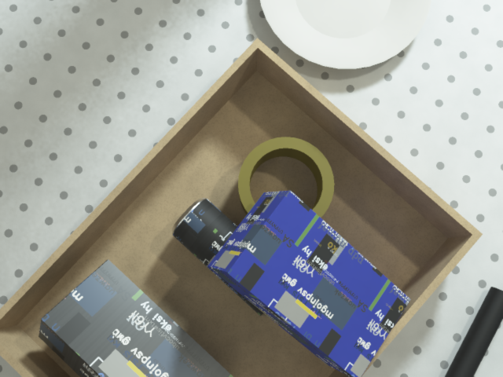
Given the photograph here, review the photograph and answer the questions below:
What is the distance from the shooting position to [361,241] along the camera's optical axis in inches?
25.58

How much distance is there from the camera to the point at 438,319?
25.29 inches

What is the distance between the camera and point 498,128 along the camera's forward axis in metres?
0.67

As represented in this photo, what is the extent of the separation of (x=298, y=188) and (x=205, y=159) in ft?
0.36

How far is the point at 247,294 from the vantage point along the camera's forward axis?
1.771 ft

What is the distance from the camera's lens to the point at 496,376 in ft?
2.08

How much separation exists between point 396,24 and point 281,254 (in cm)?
32.1

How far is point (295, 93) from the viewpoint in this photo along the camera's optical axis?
635 mm

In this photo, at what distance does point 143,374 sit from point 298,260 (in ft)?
0.60

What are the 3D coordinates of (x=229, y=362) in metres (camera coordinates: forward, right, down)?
(0.632, -0.024, 0.187)

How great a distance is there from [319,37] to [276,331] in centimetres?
33.5

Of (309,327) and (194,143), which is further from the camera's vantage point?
(194,143)

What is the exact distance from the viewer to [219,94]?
61.7 cm

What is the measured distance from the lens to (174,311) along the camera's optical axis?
2.094ft

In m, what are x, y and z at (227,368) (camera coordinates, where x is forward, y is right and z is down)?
(0.631, -0.026, 0.193)

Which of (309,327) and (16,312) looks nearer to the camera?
(309,327)

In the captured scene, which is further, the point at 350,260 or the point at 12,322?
the point at 12,322

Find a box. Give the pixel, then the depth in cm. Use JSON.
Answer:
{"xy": [310, 282], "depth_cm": 53.3}
